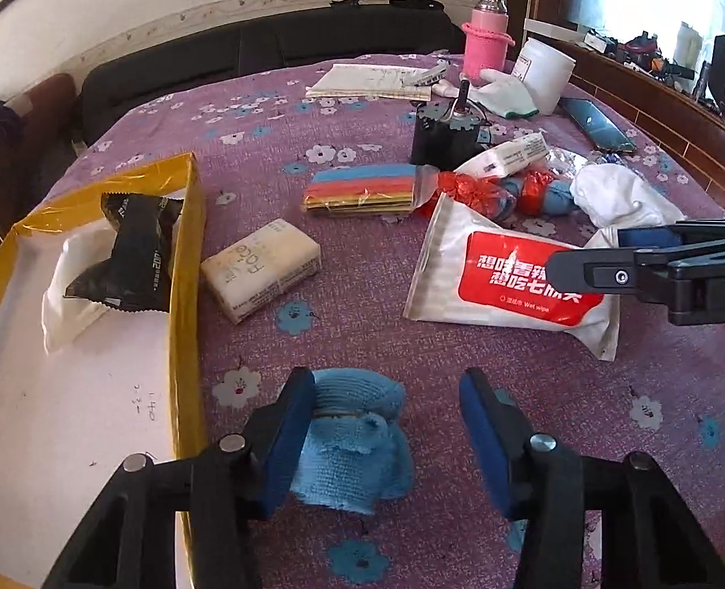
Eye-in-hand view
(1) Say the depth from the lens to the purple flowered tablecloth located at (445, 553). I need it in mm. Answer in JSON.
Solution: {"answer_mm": 110}
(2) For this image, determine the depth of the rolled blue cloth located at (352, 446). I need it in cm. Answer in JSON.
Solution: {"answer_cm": 10.6}
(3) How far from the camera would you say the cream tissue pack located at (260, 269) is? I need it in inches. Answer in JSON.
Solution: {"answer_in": 7.6}
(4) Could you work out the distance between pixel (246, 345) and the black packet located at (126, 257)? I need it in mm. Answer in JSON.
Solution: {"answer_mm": 94}
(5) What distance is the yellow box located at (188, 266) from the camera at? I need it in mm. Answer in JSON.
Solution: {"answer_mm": 181}
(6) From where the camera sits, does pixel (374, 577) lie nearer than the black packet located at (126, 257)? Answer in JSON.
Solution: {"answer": true}
